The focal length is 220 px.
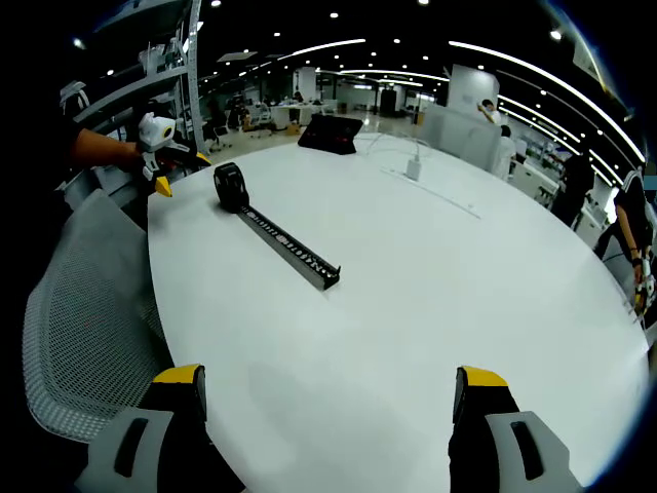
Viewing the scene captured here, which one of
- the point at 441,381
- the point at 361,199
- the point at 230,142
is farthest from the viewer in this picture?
the point at 230,142

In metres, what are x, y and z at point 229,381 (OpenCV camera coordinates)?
(-0.094, 0.112, 0.164)

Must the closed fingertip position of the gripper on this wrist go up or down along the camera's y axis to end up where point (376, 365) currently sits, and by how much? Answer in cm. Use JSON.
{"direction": "down", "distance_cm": 3.5}

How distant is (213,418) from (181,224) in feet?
1.168

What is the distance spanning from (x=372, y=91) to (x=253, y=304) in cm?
611.5

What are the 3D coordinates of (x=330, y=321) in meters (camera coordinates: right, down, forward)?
(-0.001, 0.062, 0.216)

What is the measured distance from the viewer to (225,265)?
0.887ft

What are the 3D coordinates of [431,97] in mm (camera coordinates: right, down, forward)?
(2396, -3894, 3670)

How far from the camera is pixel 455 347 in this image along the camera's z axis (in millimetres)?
191

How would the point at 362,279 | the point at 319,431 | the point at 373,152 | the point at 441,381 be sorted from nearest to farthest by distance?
the point at 319,431 < the point at 441,381 < the point at 362,279 < the point at 373,152

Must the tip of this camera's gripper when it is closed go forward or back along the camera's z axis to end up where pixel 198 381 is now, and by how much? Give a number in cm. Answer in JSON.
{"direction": "back", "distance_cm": 3.9}

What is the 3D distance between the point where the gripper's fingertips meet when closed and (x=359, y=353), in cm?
7.5

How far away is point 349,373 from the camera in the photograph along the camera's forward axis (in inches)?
7.00

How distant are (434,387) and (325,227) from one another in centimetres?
26.0

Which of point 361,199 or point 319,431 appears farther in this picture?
point 361,199

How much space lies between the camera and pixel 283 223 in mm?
335

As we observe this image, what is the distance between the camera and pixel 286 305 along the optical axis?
229 millimetres

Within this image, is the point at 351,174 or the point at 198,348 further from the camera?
the point at 351,174

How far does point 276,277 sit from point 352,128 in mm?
598

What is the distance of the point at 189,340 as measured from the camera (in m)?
0.188

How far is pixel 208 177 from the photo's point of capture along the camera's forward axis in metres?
0.536

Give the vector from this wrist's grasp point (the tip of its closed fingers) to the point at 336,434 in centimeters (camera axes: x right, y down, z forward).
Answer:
(0.0, 8.1, 1.1)

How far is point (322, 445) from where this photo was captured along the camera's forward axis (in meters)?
0.130

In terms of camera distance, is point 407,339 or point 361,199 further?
point 361,199

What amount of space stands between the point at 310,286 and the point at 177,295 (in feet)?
0.583

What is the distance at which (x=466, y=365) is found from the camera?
176 millimetres

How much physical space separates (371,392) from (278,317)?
4.68 inches
